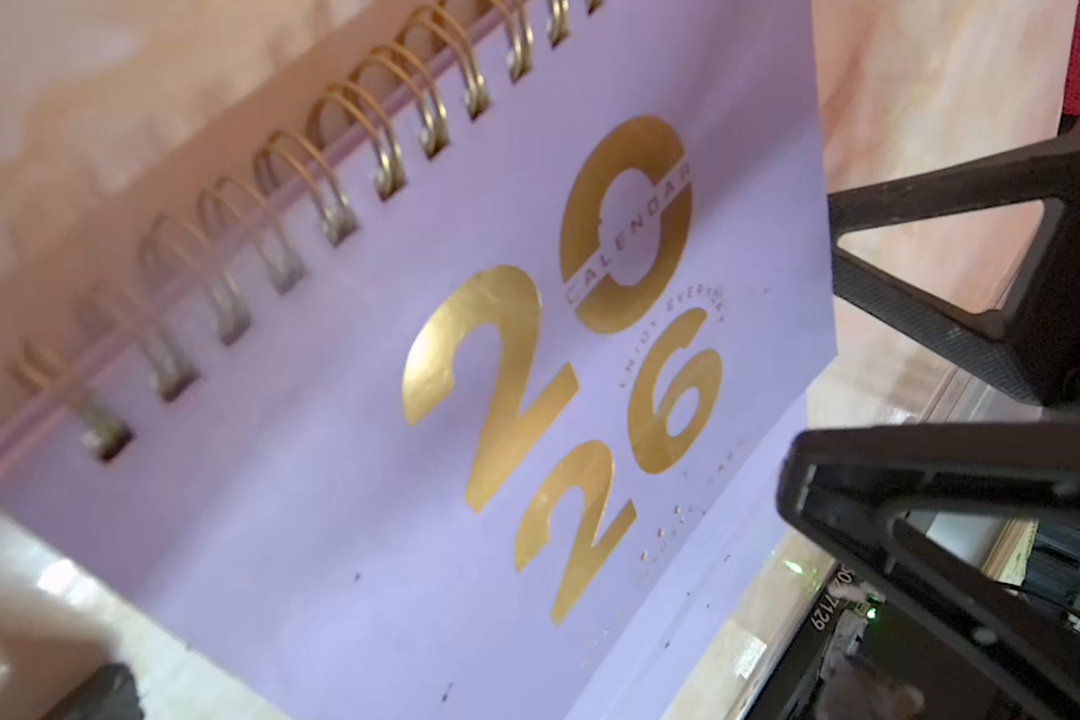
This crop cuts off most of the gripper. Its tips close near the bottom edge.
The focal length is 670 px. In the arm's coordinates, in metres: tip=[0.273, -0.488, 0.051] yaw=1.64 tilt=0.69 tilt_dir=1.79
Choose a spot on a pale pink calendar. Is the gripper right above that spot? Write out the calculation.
Pale pink calendar: pixel (432, 500)
Where the gripper would land: (384, 594)
Gap right in the picture ≈ 0.010 m
Gap up in the picture ≈ 0.013 m
Picture right, in the arm's axes = (cos(yaw), sin(yaw)) = (cos(1.64), sin(1.64)) = (-0.069, 0.998)
Picture up, in the arm's axes = (-sin(yaw), cos(yaw)) = (-0.998, -0.069)
Move = gap right × picture right + gap up × picture up = 0.010 × (-0.069, 0.998) + 0.013 × (-0.998, -0.069) = (-0.014, 0.009) m
Target = tip + move = (0.273, -0.488) + (-0.014, 0.009) = (0.259, -0.479) m
Length of the move = √((-0.014)² + 0.009²) = 0.017 m
Lined up (within 0.02 m)? 0.017 < 0.02, so yes
